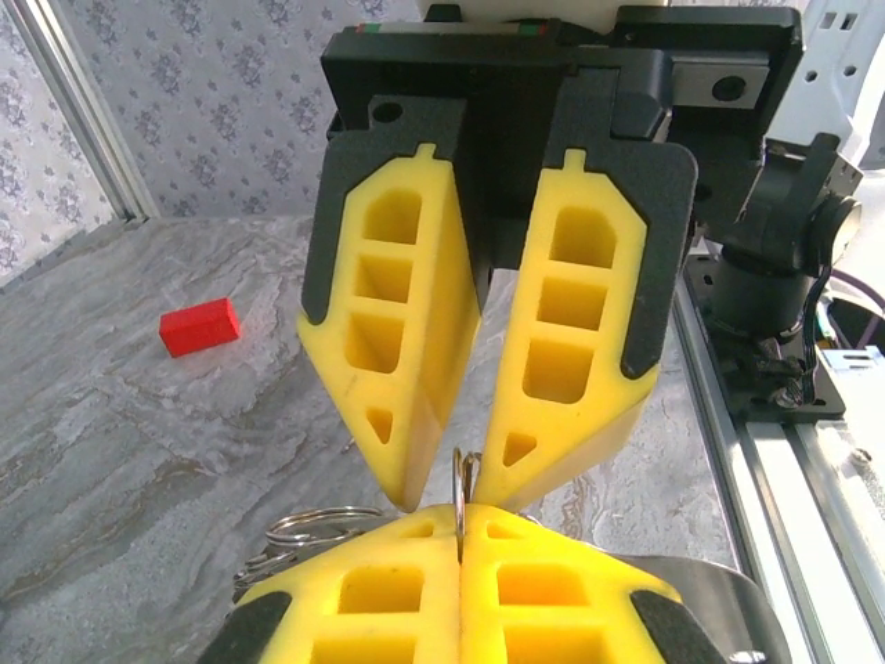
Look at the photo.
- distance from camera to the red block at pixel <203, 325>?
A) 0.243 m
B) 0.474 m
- B)
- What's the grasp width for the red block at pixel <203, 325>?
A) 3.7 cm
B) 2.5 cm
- A)
